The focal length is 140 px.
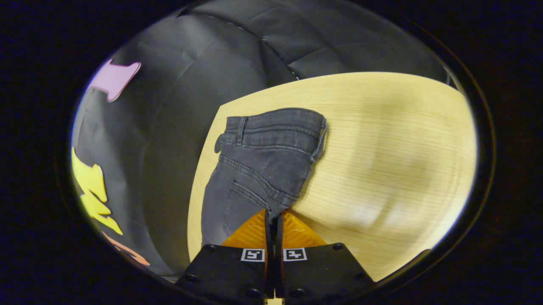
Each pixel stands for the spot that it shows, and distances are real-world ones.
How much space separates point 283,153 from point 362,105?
0.110 metres

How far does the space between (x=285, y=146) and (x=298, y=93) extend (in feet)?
0.364

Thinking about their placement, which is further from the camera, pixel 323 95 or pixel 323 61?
pixel 323 61

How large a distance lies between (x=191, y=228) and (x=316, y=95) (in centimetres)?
57.9

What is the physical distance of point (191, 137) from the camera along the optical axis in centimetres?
41.7

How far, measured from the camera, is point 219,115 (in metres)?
0.430

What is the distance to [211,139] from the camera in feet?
1.310

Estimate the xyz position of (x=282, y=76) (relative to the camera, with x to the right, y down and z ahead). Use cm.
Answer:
(5.1, -44.6, 55.9)

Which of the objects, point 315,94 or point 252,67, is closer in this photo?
point 315,94

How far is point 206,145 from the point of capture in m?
0.423

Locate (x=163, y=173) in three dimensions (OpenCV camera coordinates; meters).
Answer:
(-0.368, 0.068, 0.345)

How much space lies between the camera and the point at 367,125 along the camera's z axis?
0.108m

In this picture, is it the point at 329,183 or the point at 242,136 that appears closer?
the point at 329,183

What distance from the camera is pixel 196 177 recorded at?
0.423m

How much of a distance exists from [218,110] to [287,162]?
1.435ft

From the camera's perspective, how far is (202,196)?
0.341 metres

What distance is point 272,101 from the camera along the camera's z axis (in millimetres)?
233
